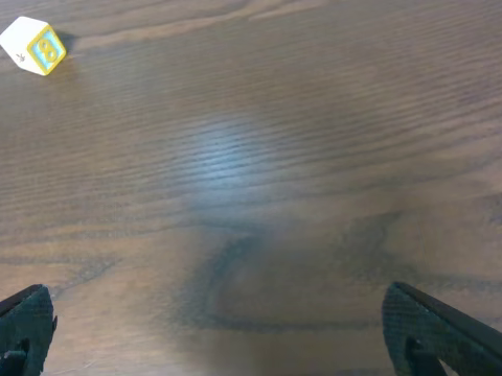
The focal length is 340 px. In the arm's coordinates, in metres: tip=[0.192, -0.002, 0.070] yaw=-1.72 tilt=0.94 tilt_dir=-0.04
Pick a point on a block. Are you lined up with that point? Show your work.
Block: at (28, 40)
Going straight down, the gripper lands at: (237, 337)
Error right in the picture: about -0.146 m
Error up in the picture: about 0.200 m
Picture right, in the arm's axes = (cos(yaw), sin(yaw)) = (cos(-1.72), sin(-1.72)) = (-0.149, -0.989)
Picture up, in the arm's axes = (-sin(yaw), cos(yaw)) = (0.989, -0.149)
Move = error right * picture right + error up * picture up = -0.146 * (-0.149, -0.989) + 0.200 * (0.989, -0.149) = (0.220, 0.115) m
New position = tip + move = (0.192, -0.002) + (0.220, 0.115) = (0.412, 0.113) m
Length of the move = sqrt(0.220^2 + 0.115^2) = 0.248 m
Lined up (within 0.02 m)? 0.248 >= 0.02, so no
